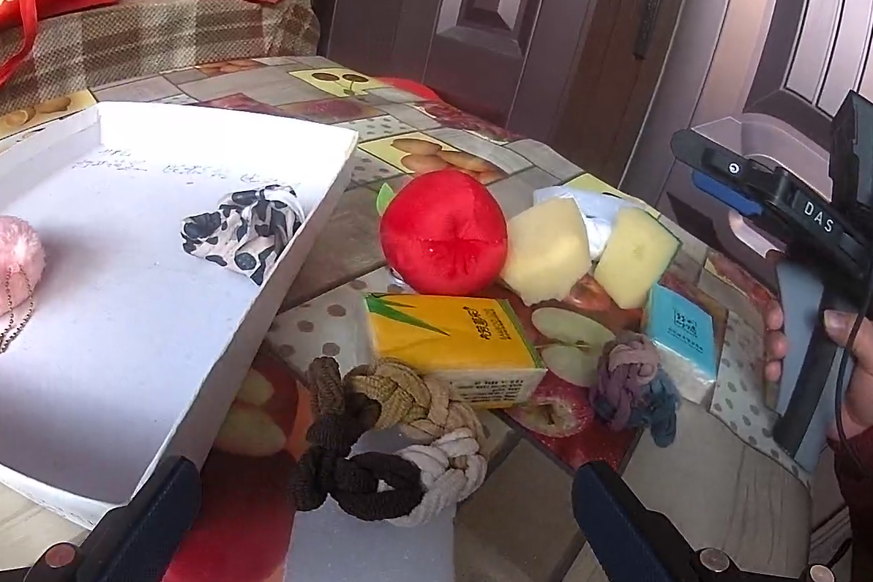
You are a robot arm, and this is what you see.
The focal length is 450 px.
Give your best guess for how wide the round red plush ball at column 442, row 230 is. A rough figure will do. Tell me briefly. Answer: I'd say 0.07 m.
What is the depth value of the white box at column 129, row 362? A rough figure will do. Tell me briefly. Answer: That's 0.17 m.
